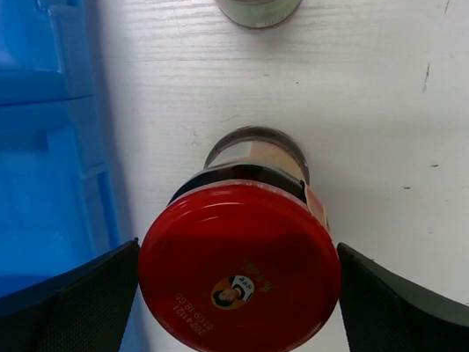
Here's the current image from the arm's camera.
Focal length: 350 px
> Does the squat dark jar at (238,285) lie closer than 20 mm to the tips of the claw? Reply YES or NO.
NO.
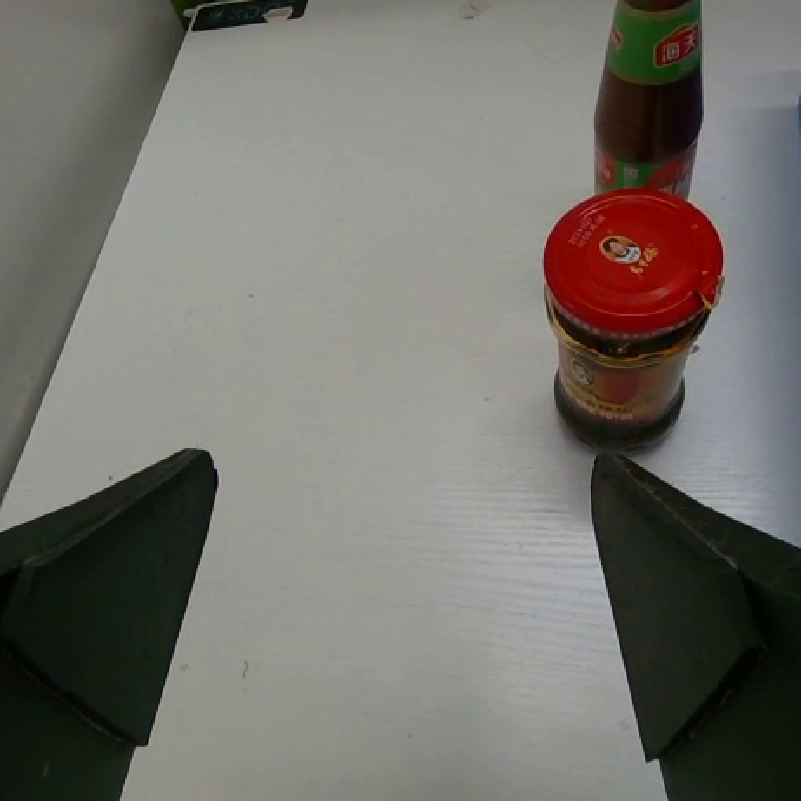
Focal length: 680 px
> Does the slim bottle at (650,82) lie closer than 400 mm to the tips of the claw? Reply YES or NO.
YES.
